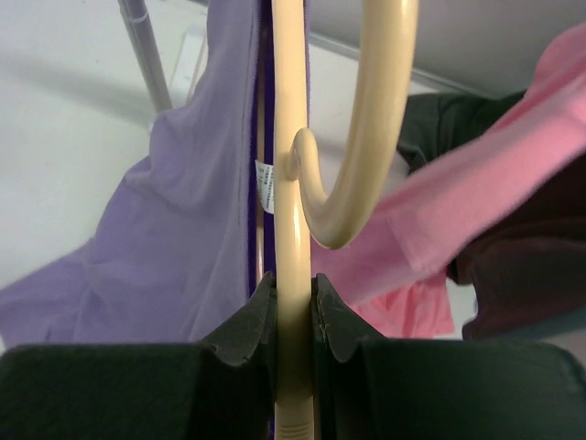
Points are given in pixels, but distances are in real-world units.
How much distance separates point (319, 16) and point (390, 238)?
55.1 cm

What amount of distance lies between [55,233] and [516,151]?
1.824 feet

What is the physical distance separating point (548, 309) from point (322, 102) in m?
0.456

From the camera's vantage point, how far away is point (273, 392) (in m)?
0.099

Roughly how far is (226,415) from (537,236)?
395 mm

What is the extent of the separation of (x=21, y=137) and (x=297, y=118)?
578 millimetres

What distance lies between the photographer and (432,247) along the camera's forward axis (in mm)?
215

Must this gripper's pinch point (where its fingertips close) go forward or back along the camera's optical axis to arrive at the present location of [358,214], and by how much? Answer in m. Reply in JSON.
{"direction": "back", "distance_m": 0.080}

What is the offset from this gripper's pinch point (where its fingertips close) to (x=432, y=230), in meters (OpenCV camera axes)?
(0.082, -0.018, 0.064)

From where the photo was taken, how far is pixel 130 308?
43.4 centimetres

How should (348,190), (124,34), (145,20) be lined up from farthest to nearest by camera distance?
(124,34)
(145,20)
(348,190)

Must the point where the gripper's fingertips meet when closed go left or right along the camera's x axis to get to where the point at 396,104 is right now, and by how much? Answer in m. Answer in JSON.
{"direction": "right", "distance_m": 0.018}

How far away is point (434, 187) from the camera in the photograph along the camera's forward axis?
0.733 ft

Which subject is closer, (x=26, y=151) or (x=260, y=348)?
(x=260, y=348)

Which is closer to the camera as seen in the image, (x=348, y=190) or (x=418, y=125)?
(x=348, y=190)

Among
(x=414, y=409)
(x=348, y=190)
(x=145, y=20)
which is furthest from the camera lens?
(x=145, y=20)

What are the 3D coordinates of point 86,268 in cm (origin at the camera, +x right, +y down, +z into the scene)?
(-27.2, 5.9, 46.0)

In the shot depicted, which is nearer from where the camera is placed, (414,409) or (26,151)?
(414,409)

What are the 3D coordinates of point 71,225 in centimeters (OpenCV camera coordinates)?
(-32.1, 0.4, 50.8)

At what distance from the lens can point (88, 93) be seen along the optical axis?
0.551m

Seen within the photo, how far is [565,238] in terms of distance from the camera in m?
0.323

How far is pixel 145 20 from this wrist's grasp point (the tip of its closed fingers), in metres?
0.294

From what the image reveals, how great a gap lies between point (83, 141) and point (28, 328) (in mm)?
270

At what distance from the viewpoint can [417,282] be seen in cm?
56.5

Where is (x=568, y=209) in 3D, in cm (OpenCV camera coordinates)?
(26.7, -1.3, 35.1)

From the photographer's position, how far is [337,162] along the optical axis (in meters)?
0.600

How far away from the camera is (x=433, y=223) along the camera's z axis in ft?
0.696
